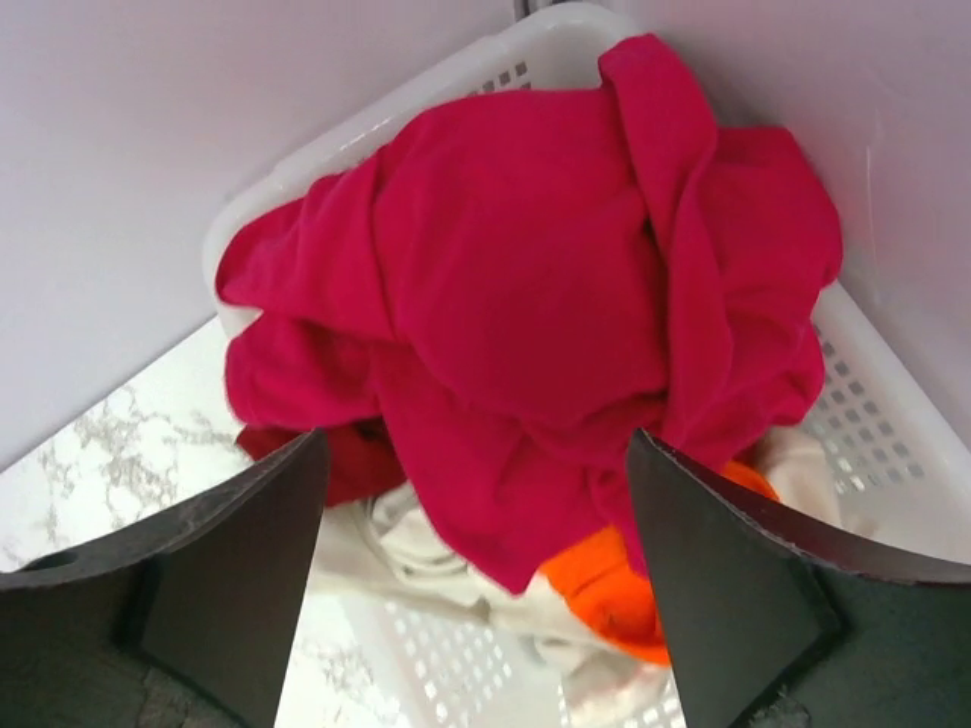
Operator: If you kept only the pixel columns with index below width / 2, would the part of the white basket at (901, 463) still be visible?
Robot: no
Operator: Would someone who claims the white basket at (901, 463) lies left of the image centre be mistaken?
Robot: yes
